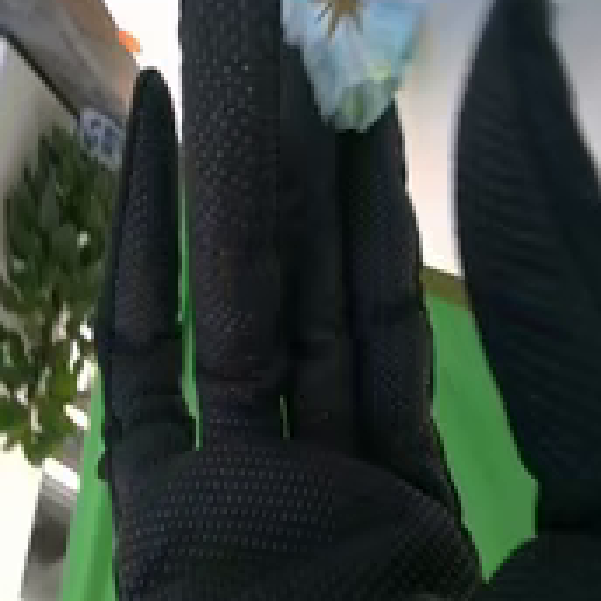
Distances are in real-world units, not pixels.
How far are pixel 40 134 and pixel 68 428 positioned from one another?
3.800 ft

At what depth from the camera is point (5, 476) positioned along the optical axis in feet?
9.097

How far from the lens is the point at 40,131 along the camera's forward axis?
2.623 m

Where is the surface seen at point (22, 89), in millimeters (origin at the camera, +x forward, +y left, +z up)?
(2464, 1821, 778)

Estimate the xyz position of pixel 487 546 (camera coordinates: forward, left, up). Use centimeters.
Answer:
(106.5, -49.0, -36.4)

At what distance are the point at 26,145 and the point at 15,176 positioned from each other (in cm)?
13.7

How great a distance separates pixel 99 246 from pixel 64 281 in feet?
0.811

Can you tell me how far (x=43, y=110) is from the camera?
262.8 cm

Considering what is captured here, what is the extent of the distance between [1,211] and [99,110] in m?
0.718

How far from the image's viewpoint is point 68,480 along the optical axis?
3239mm

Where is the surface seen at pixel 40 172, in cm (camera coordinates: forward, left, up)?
(252.6, 173.7, 47.8)

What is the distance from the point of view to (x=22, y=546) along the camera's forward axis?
303.3 centimetres

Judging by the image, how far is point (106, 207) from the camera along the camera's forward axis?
2.576 metres

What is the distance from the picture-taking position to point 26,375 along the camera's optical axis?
8.231 ft

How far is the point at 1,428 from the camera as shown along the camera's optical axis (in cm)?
241.3

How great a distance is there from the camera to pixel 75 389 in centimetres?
265.4

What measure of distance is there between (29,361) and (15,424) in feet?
0.778
